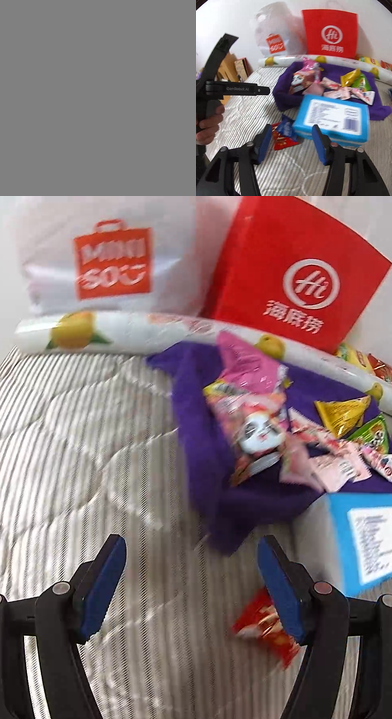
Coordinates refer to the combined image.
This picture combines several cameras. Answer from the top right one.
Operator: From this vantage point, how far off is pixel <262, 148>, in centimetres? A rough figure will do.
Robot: About 8 centimetres.
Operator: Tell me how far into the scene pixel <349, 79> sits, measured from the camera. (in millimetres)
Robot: About 264 millimetres.
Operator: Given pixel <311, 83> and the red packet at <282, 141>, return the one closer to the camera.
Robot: The red packet at <282, 141>.
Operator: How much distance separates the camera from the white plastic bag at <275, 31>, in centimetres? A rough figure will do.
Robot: About 33 centimetres.
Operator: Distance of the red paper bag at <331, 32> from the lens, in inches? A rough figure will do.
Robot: About 11 inches.
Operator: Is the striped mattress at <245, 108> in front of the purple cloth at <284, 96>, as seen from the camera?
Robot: No.
